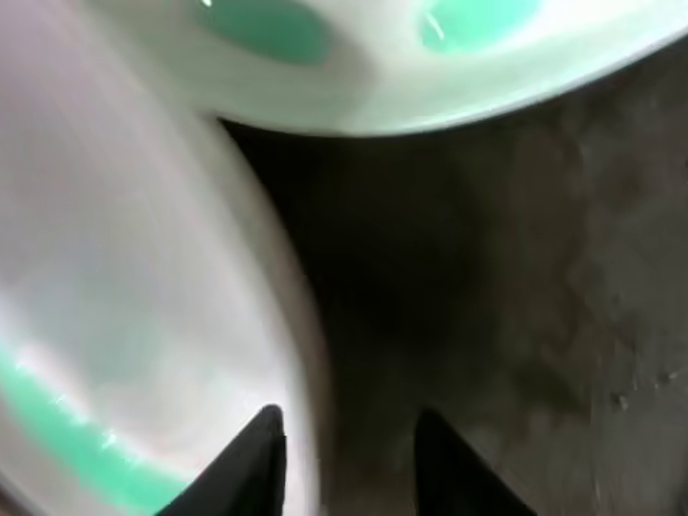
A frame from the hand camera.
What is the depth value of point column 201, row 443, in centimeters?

12.2

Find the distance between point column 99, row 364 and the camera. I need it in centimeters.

12.8

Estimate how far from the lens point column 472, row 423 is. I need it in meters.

0.107

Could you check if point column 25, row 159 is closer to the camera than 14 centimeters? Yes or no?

yes

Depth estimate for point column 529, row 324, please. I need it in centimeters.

9.5

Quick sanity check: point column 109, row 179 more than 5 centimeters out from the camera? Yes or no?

yes

